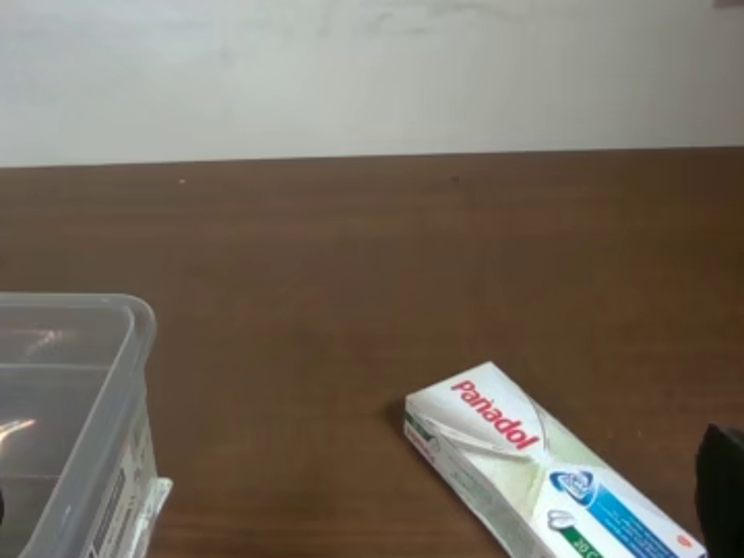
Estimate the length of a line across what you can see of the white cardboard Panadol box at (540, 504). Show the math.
Real size ≈ 5.0 cm
Endpoints: (505, 546), (587, 451)
Size in the image = √((587 - 505)² + (546 - 451)²) = 125 px
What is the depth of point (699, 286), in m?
0.426
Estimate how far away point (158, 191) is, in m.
0.579
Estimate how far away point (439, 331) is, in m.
0.397
